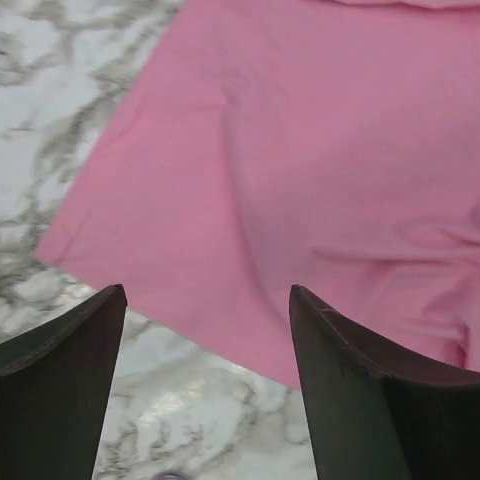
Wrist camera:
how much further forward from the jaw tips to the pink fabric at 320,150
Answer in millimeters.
169 mm

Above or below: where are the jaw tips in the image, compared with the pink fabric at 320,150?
below

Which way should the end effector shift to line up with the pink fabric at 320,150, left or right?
right

